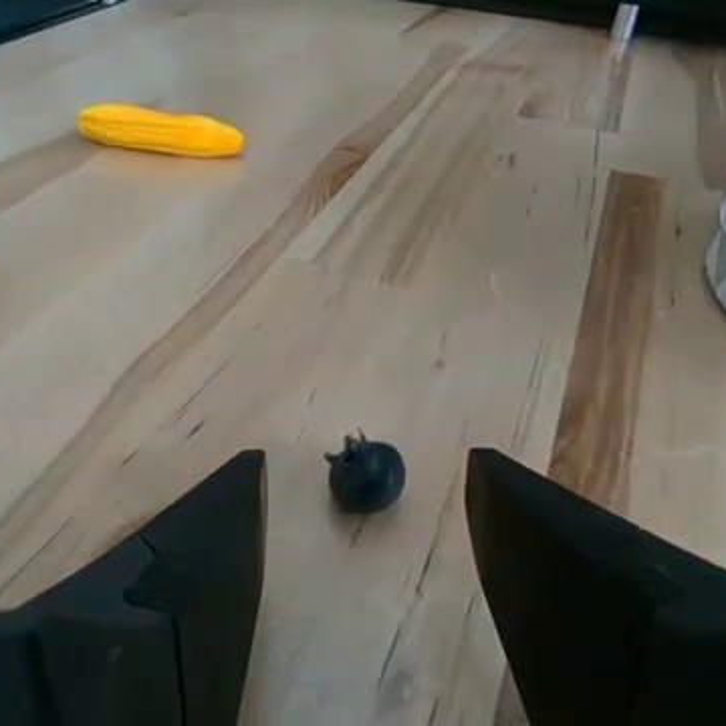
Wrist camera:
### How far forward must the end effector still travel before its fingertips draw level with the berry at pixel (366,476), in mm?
Roughly 13mm

